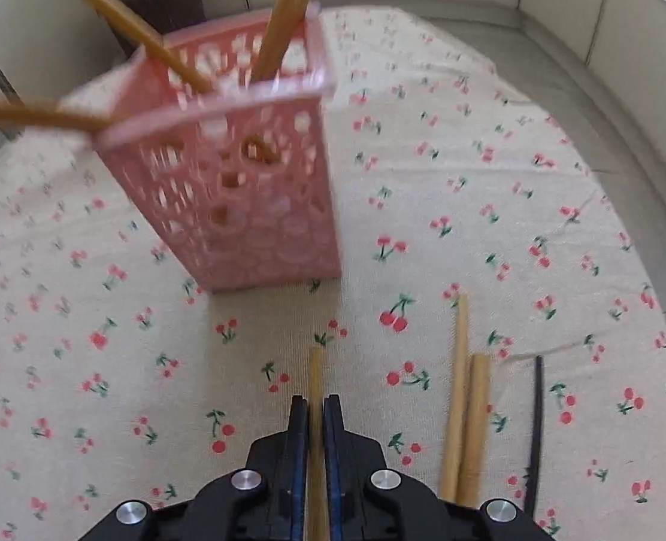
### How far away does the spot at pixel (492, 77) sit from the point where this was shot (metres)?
0.259m

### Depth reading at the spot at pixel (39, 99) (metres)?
0.544m

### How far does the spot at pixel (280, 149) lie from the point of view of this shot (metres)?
0.103m

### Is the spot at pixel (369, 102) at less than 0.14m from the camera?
no

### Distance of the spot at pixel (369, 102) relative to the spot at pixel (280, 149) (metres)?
0.158m

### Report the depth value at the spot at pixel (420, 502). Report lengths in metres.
0.066m

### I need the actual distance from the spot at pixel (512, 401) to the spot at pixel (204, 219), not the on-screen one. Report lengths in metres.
0.144m

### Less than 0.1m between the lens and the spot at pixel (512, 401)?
no

